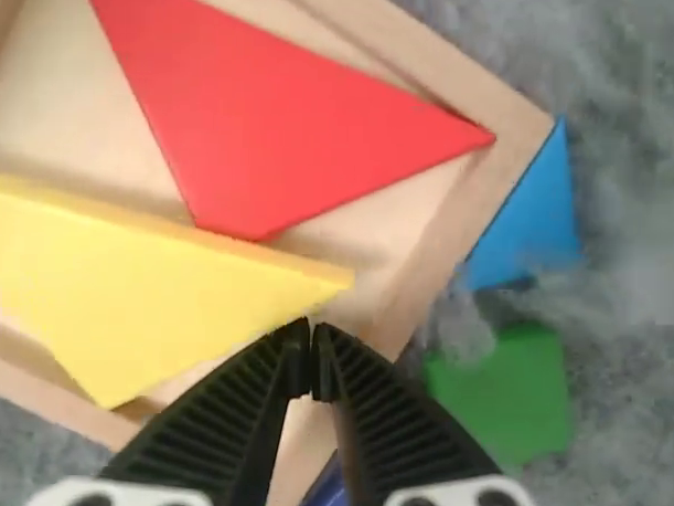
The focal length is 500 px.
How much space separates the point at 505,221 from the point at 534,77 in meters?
0.035

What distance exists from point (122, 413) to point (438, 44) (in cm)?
11.6

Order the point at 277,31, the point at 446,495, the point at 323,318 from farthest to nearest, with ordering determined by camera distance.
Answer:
1. the point at 323,318
2. the point at 277,31
3. the point at 446,495

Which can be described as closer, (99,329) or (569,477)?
(99,329)

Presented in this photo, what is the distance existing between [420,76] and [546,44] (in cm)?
3.3

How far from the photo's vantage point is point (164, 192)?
11.9cm

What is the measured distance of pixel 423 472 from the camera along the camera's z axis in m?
0.081

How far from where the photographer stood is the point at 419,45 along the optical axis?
4.30 inches

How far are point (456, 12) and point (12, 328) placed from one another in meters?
0.132

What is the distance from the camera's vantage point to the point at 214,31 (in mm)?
107

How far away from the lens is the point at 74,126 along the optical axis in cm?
11.4

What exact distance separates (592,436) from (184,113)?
13.8cm

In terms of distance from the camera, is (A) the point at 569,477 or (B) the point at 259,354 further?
(A) the point at 569,477

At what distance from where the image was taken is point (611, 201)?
0.127 meters

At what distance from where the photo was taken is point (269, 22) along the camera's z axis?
10.7 centimetres

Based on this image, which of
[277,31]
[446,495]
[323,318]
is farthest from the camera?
[323,318]

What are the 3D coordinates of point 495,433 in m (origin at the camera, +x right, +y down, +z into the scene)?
(0.042, 0.048, 0.135)

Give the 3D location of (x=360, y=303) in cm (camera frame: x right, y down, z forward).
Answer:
(0.6, 1.3, 12.9)

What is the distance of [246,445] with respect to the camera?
87 mm

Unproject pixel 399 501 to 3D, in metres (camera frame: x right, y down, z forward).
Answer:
(0.009, 0.036, 0.073)

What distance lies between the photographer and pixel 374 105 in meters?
0.112

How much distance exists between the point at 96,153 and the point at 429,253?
0.268 ft

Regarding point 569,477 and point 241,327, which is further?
point 569,477
